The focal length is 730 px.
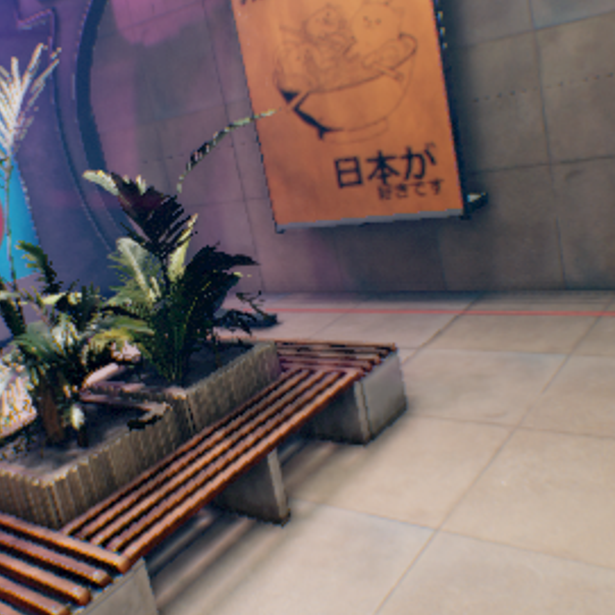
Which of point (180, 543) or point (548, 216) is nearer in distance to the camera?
point (180, 543)

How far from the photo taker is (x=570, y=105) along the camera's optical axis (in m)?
8.36

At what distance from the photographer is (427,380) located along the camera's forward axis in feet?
23.8

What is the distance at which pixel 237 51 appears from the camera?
10351mm

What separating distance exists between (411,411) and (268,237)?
521 cm

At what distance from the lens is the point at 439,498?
17.3 ft

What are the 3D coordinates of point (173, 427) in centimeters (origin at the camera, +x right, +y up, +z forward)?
(-101, -87, 529)

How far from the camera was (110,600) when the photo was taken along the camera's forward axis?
12.8 ft

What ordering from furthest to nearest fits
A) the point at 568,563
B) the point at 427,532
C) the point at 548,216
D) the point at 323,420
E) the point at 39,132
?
the point at 39,132 > the point at 548,216 > the point at 323,420 > the point at 427,532 > the point at 568,563

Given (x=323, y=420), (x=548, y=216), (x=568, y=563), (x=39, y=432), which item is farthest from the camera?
(x=548, y=216)

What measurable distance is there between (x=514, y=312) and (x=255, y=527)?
15.2ft

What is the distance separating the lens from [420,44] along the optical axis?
318 inches

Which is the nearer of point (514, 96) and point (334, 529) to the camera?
point (334, 529)

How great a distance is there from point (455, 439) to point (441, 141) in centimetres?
372

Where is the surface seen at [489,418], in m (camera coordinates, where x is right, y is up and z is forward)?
(1.44, -0.89, 6.29)

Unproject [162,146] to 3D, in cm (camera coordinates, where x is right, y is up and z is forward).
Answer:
(-245, 270, 1174)

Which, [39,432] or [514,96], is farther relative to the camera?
[514,96]

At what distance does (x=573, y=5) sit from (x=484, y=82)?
1187 millimetres

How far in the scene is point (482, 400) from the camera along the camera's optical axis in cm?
663

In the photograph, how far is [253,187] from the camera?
36.2 ft

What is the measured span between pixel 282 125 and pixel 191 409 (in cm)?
504

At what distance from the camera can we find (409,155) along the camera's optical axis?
859cm

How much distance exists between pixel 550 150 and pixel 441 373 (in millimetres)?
3099
